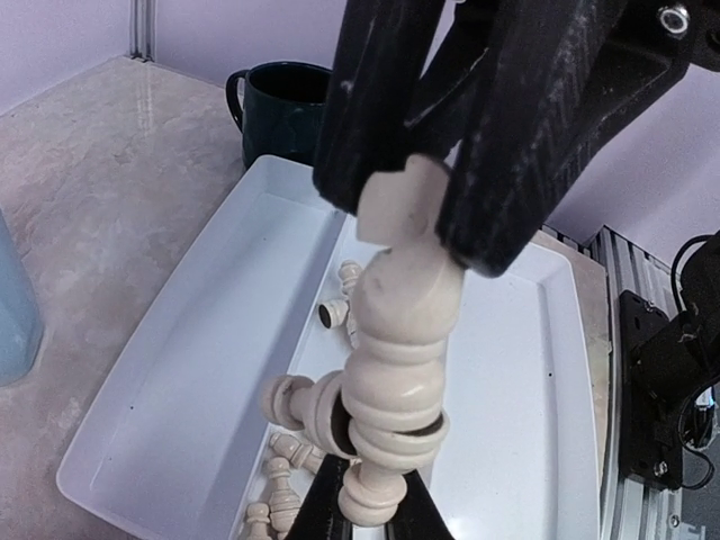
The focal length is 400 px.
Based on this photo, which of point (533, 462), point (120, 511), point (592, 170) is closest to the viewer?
point (120, 511)

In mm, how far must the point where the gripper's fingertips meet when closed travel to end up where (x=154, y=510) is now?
134

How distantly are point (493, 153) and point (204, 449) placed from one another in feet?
0.651

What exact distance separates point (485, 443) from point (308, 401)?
187 mm

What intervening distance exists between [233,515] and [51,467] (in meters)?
0.104

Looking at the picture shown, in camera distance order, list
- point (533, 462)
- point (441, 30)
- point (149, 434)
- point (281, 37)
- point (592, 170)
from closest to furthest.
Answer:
point (149, 434), point (533, 462), point (441, 30), point (592, 170), point (281, 37)

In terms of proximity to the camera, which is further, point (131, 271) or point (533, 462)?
point (131, 271)

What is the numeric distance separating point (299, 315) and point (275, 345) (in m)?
0.028

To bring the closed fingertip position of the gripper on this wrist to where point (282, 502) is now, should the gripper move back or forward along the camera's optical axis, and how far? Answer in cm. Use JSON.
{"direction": "forward", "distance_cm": 6.8}

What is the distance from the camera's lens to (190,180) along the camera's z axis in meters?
0.311

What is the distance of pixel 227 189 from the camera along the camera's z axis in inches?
12.39

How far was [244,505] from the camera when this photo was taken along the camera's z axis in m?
0.164

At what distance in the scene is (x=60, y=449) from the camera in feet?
0.506

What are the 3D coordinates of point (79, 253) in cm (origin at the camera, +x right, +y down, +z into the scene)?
(-20.3, -1.2, 23.7)

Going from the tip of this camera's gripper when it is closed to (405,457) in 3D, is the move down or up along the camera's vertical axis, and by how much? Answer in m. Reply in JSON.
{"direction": "up", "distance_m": 0.021}

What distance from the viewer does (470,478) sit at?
0.656ft

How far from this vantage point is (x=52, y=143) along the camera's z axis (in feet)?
1.000

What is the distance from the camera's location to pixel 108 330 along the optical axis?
0.683ft

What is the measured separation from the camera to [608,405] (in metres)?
0.259

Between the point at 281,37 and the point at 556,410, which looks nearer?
the point at 556,410

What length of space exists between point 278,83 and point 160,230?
6.35 inches

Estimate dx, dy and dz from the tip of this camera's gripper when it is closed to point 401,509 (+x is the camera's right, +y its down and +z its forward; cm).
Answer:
(0.7, -0.4, -2.6)

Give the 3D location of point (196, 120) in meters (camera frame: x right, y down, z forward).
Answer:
(-0.174, -0.157, 0.374)

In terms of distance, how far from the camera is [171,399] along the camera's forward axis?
19.1 cm

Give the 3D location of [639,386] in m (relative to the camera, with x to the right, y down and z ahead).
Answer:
(0.229, 0.095, 0.263)

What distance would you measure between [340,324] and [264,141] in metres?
0.158

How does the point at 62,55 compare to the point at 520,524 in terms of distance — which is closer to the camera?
the point at 520,524
